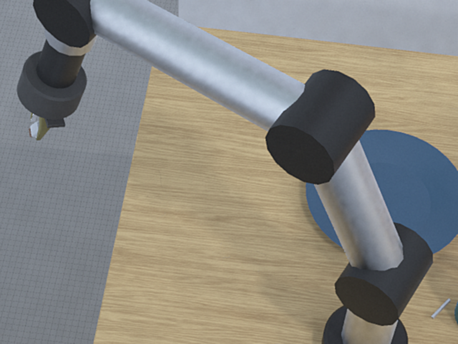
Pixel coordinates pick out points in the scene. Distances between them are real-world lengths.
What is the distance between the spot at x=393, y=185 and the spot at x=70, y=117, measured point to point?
1.16 meters

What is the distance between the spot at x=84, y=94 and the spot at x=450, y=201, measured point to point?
1.25 meters

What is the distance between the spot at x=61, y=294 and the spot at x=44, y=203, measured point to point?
0.23 meters

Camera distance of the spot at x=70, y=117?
2.61 meters

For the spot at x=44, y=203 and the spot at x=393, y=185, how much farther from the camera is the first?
0.85 meters

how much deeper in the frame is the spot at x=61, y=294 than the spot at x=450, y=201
0.74 meters

